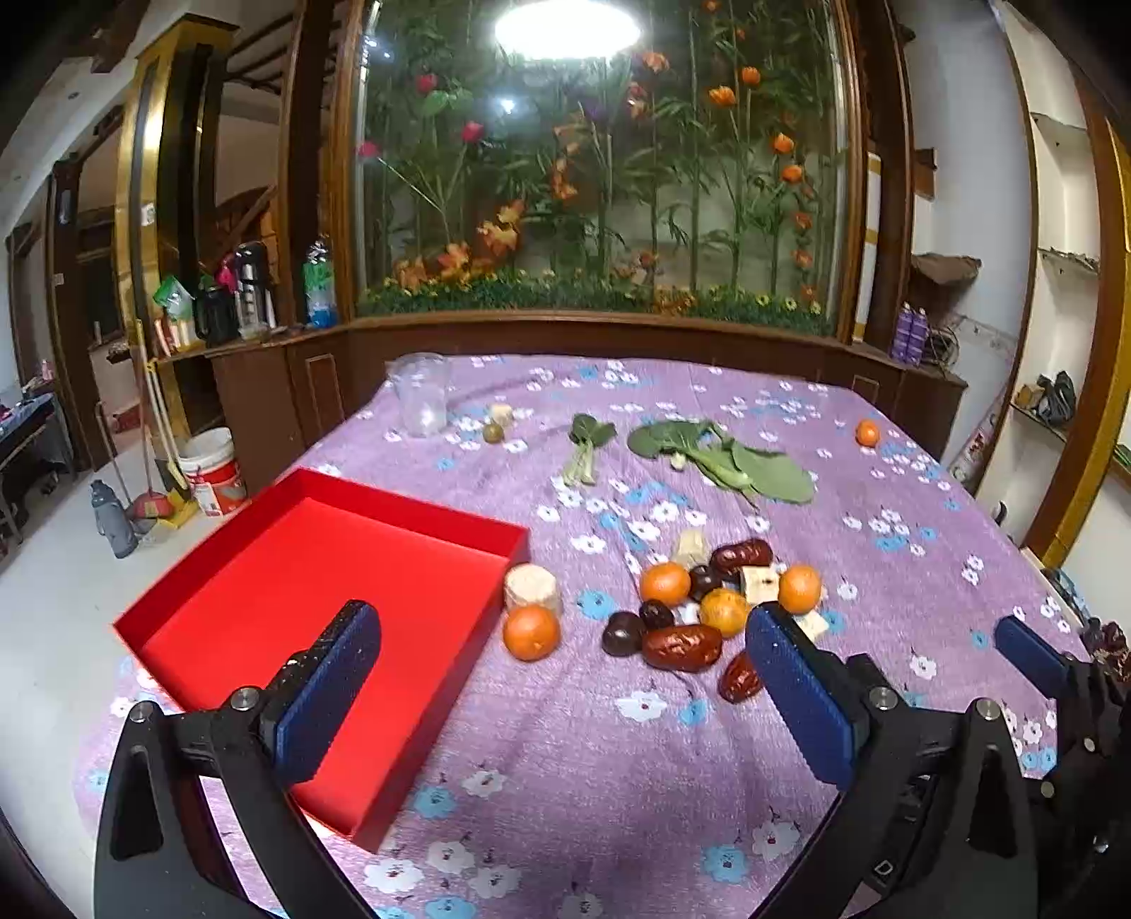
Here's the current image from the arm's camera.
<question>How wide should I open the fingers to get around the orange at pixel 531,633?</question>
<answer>33 mm.</answer>
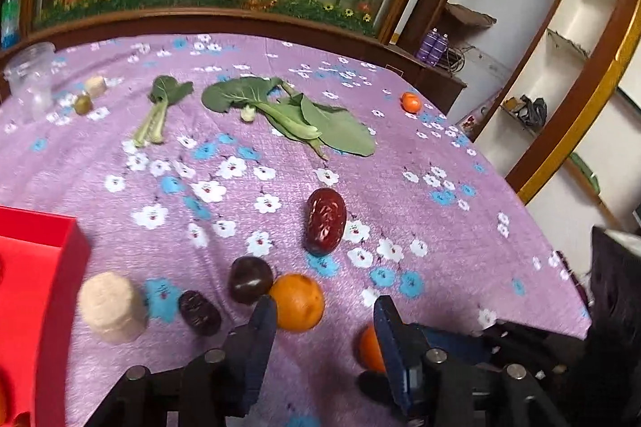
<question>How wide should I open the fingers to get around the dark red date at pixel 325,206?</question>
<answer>28 mm.</answer>
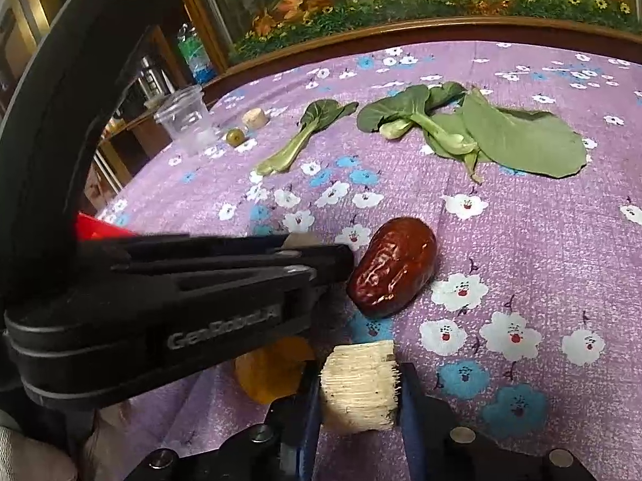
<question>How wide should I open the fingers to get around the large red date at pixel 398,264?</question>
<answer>30 mm.</answer>
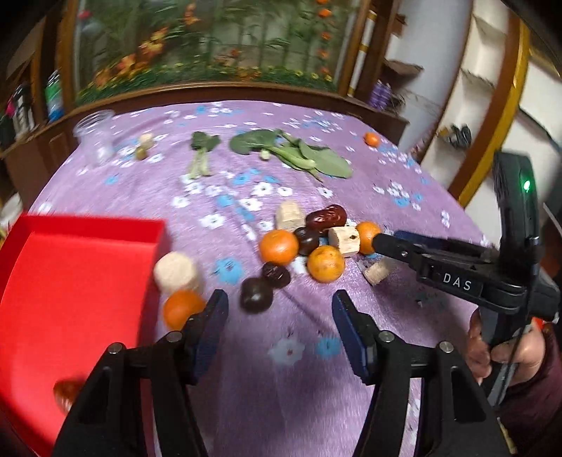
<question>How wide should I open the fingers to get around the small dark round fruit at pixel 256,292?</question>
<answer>24 mm.</answer>
